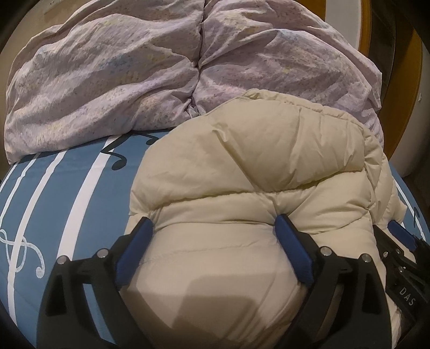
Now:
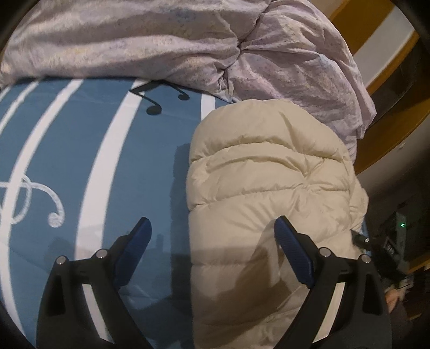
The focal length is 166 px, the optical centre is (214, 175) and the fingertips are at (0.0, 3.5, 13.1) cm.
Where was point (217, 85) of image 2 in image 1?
[186, 115]
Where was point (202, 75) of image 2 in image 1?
[163, 111]
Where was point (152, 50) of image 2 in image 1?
[107, 106]
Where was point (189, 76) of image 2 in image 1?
[151, 118]
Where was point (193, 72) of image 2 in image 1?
[153, 112]
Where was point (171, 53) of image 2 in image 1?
[122, 103]
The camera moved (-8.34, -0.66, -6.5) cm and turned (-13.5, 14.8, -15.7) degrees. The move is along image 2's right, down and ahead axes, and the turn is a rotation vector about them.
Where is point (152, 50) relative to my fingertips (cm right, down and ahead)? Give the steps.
Same point in image 1: (107, 106)
Lens distortion: too large to triangulate
Depth by eye ≈ 20.0 cm
Right of the camera ≈ -10.2 cm
Down from the camera ≈ -20.5 cm
From the fingertips = (right, down, depth) - fingertips = (-10.2, -20.5, 20.0) - (0.0, 3.5, 13.1) = (-10.2, -24.0, 6.9) cm
Is that point where the fingertips would close? no
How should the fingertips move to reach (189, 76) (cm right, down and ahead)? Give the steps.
Same point in image 1: (151, 118)
Lens distortion: large, but it mostly cancels out here
Without the rotation = (151, 118) rotated by (13.5, -14.8, 15.7) degrees = (112, 29)
Parallax in x = 112 - 189 = -77 px
Pixels from centre = 112 - 214 = -102 px
Depth = (focal length · move right - pixels from centre · move ahead) / parallax = (166 · (-8.34) - (-102) · (-6.5)) / (-77) = (-1384.44 - 663) / (-77) = -2047.44 / (-77) = 26.6 cm
Right of the camera ≈ -4.6 cm
Down from the camera ≈ -18.4 cm
From the fingertips = (right, down, depth) - fingertips = (-4.6, -18.4, 26.6) - (0.0, 3.5, 13.1) = (-4.6, -21.9, 13.5) cm
Is that point where the fingertips would close? no
